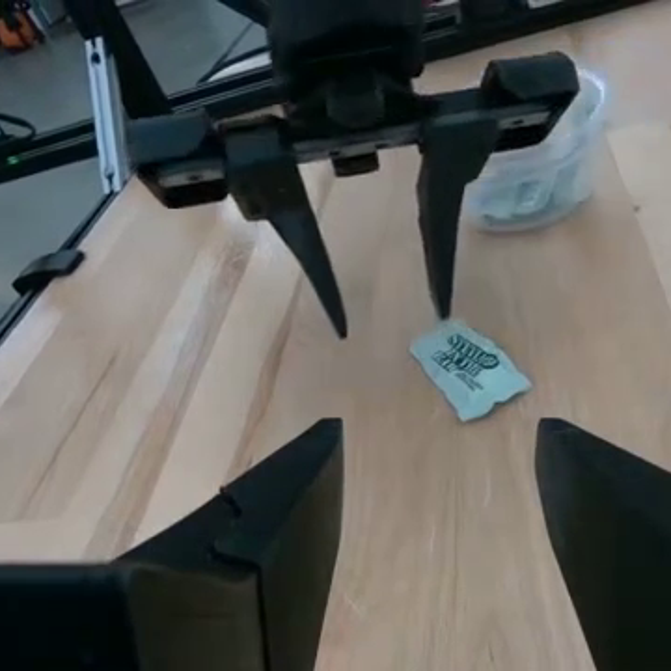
the green sachet side relative to gripper (left/right) - right
the round cup side relative to gripper (left/right) - right
TCP approach distance the green sachet - 15.3 cm
estimated depth of the round cup - 30.8 cm
the round cup vertical offset from gripper line, gripper frame - up 2.9 cm
